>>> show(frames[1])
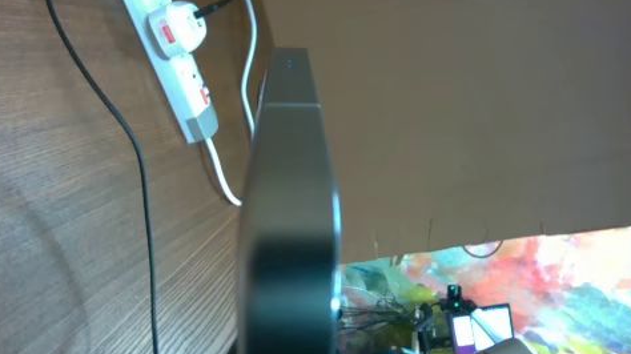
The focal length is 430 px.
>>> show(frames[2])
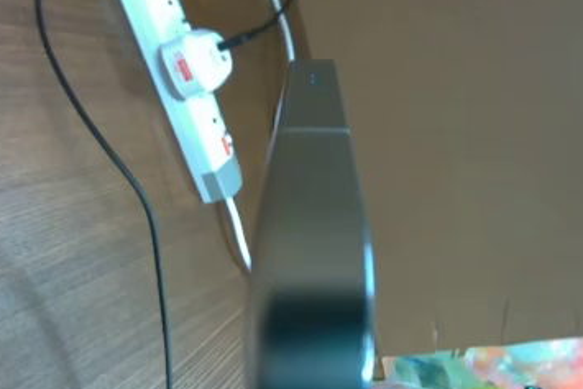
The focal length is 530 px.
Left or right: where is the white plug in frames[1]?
left

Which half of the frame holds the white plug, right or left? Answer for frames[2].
left

